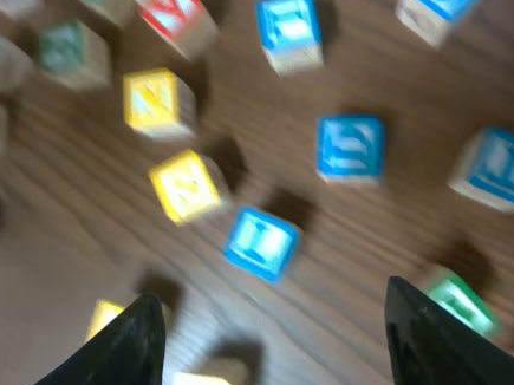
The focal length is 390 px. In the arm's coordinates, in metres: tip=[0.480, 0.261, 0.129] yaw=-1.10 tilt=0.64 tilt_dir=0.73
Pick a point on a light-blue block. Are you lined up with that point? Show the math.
Light-blue block: pixel (264, 237)
Going straight down, the gripper lands at: (305, 278)
Error right in the picture ≈ -0.019 m
Error up in the picture ≈ 0.022 m
Picture right, in the arm's axes = (cos(yaw), sin(yaw)) = (cos(-1.10), sin(-1.10)) = (0.454, -0.891)
Picture up, in the arm's axes = (-sin(yaw), cos(yaw)) = (0.891, 0.454)
Move = error right × picture right + error up × picture up = -0.019 × (0.454, -0.891) + 0.022 × (0.891, 0.454) = (0.011, 0.027) m
Goal = tip + move = (0.480, 0.261) + (0.011, 0.027) = (0.491, 0.288) m
Length of the move = √(0.011² + 0.027²) = 0.029 m
Lined up (within 0.02 m)? 0.029 ≥ 0.02, so no
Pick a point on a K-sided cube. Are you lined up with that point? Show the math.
K-sided cube: pixel (503, 168)
Going straight down, the gripper lands at: (305, 278)
Error right in the picture ≈ 0.097 m
Error up in the picture ≈ 0.055 m
Picture right, in the arm's axes = (cos(yaw), sin(yaw)) = (cos(-1.10), sin(-1.10)) = (0.454, -0.891)
Picture up, in the arm's axes = (-sin(yaw), cos(yaw)) = (0.891, 0.454)
Move = error right × picture right + error up × picture up = 0.097 × (0.454, -0.891) + 0.055 × (0.891, 0.454) = (0.093, -0.061) m
Goal = tip + move = (0.480, 0.261) + (0.093, -0.061) = (0.573, 0.200) m
Length of the move = √(0.093² + (-0.061)²) = 0.111 m
Lined up (within 0.02 m)? 0.111 ≥ 0.02, so no
